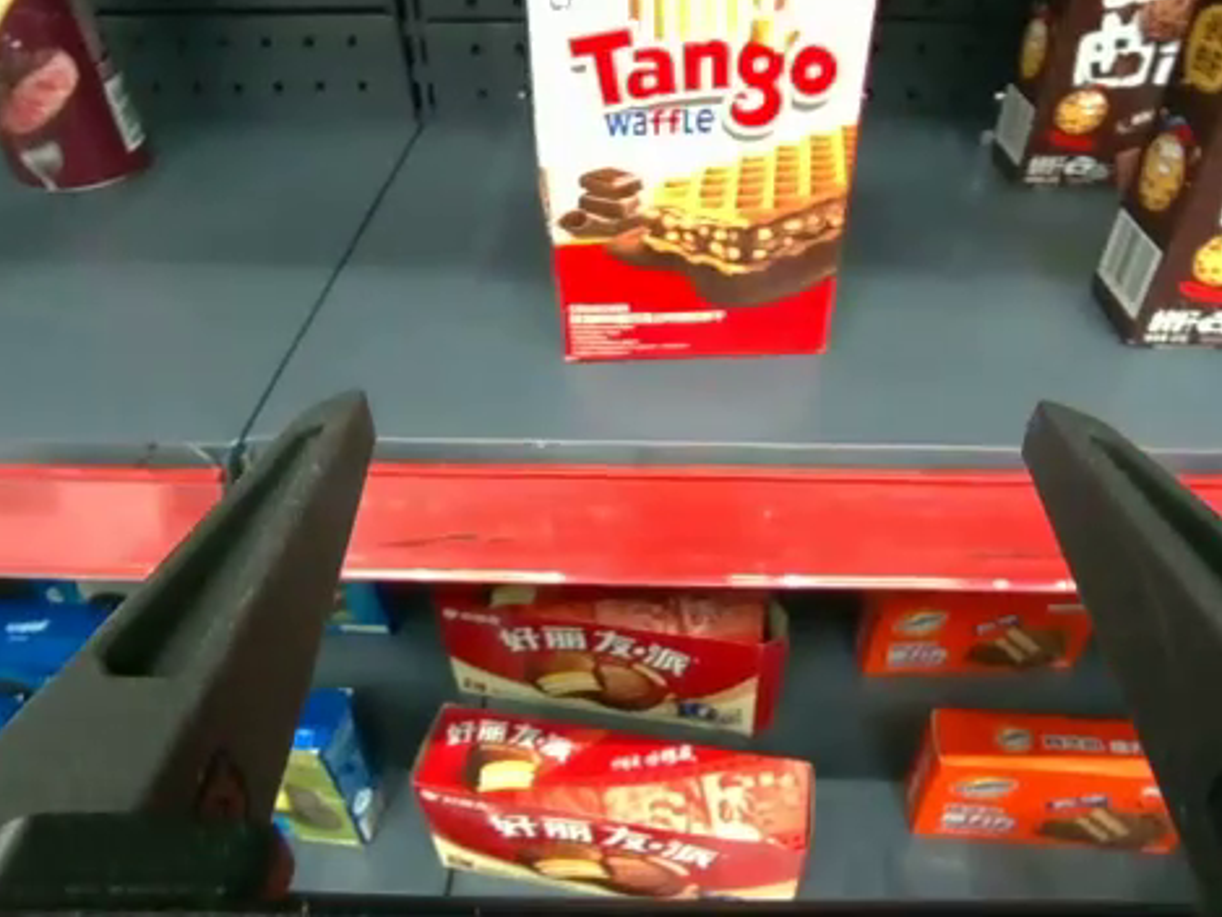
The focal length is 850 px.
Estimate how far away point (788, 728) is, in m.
0.67
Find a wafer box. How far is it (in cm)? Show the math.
Location: (704, 149)
Opposite edges: (540, 170), (850, 170)
Apparent size = 850 - 540 = 310 px
Physical size: about 10.9 cm
Distance = focal length * physical size / apparent size = 850 * 10.9 / 310 = 29.9 cm
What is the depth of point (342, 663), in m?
0.71
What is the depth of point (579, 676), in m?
0.65
